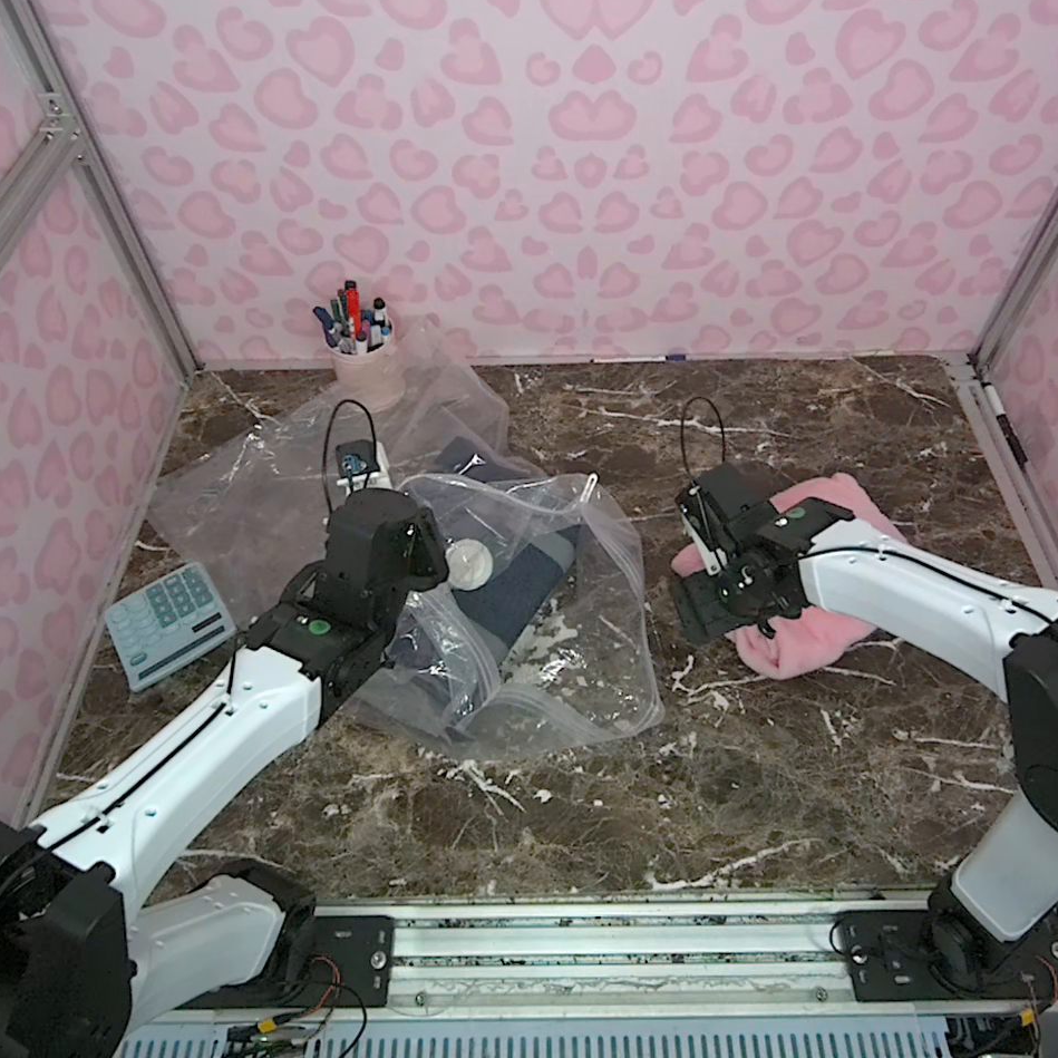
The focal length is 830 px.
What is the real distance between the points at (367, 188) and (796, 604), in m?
0.73
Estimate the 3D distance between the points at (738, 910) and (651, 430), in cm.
58.7
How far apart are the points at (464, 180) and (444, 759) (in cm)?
68.4
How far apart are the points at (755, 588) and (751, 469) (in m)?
0.47
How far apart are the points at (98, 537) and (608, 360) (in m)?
0.73
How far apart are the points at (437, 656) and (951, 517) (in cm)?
68.1
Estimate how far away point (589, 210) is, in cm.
108.3
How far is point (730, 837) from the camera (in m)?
0.82
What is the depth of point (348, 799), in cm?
84.5
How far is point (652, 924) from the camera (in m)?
0.78
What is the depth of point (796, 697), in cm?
91.0
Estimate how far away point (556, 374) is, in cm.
122.4
